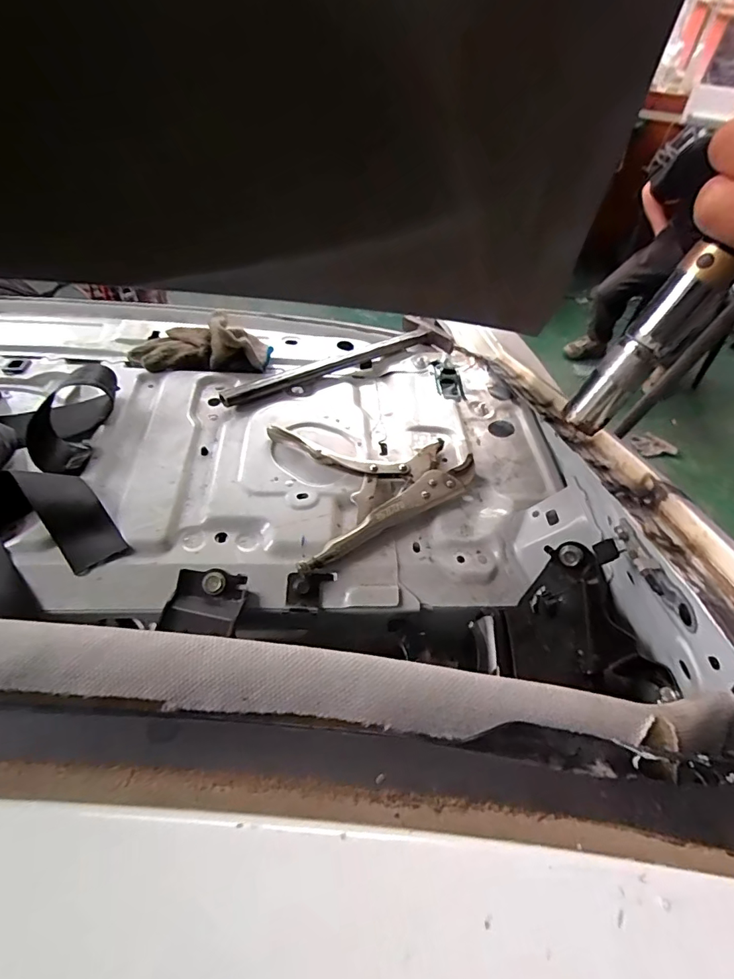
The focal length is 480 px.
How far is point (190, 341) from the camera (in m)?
0.560
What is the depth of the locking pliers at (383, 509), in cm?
49.4
